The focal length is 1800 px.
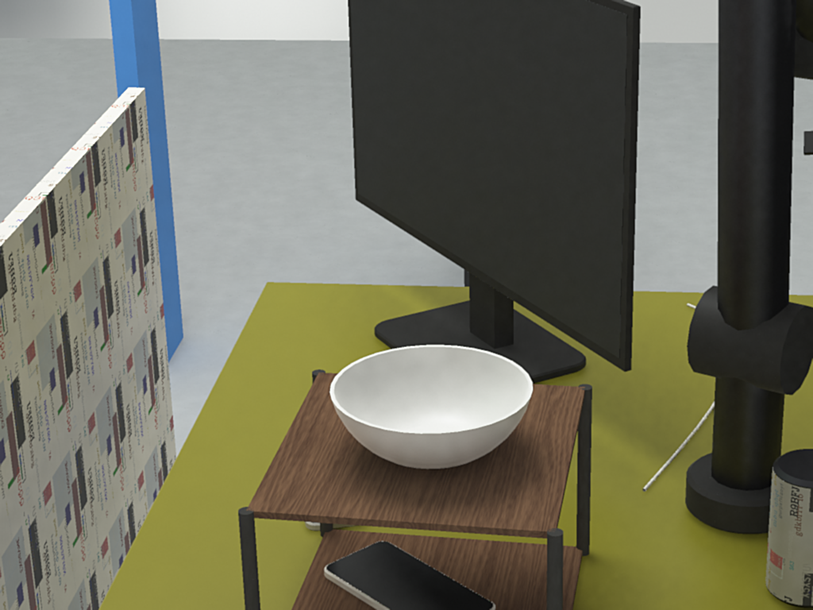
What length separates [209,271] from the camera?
4.165 m

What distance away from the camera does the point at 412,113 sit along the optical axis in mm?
2041

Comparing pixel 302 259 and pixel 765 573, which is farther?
pixel 302 259

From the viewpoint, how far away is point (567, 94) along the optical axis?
68.49 inches

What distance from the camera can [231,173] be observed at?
4806 millimetres

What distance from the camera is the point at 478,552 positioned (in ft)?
5.290

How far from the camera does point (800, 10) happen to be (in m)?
1.481

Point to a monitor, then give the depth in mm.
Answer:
[506, 166], 1875 mm

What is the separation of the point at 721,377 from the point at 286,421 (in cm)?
48.6

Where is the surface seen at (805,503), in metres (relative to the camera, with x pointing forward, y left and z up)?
(1.484, -0.330, -0.164)

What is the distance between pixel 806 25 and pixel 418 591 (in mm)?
578

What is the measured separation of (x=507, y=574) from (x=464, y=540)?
0.070 meters

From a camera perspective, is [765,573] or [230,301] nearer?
[765,573]

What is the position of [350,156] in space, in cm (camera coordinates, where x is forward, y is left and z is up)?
(491.6, 15.3, 40.8)

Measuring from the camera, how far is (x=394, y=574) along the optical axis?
156.6 centimetres

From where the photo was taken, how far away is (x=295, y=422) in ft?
4.941

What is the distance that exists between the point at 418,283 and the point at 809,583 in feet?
8.476

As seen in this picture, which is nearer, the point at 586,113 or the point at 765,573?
the point at 765,573
